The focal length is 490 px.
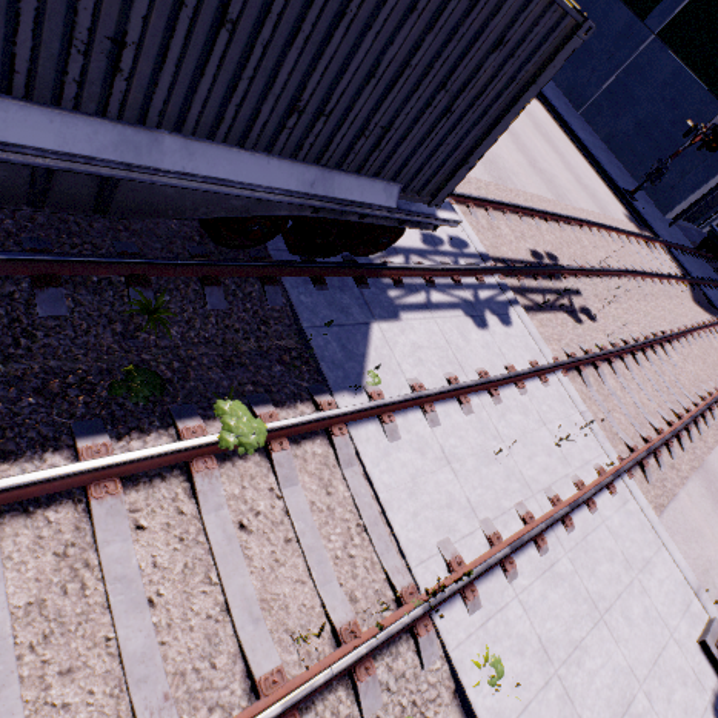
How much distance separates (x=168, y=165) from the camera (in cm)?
413

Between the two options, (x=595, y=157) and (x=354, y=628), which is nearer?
(x=354, y=628)

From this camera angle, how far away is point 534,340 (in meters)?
9.17

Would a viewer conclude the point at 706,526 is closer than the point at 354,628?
No

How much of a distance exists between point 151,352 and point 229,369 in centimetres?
77

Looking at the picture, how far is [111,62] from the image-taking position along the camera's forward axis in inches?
136

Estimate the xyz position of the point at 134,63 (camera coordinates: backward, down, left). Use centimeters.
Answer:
(-350, -208, 156)

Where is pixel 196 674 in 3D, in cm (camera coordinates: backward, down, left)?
(-380, 228, 116)

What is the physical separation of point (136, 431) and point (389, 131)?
3.77 m

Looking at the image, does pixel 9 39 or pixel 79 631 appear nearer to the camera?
pixel 9 39

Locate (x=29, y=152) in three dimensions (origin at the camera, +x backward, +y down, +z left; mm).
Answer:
(-3559, -1444, 2270)

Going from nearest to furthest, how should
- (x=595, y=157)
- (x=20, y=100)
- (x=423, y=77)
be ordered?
1. (x=20, y=100)
2. (x=423, y=77)
3. (x=595, y=157)

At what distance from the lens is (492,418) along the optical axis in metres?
7.19

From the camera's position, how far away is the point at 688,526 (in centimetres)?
908

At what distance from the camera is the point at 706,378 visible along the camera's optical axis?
13.9m

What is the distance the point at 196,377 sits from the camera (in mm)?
5123

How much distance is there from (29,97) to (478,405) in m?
6.00

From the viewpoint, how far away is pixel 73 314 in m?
4.77

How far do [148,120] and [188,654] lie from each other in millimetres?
4045

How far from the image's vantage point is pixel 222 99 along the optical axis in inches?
158

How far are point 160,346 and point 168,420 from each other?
2.84ft

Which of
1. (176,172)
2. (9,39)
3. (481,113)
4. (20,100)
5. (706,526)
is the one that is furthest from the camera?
(706,526)

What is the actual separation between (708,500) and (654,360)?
149 inches
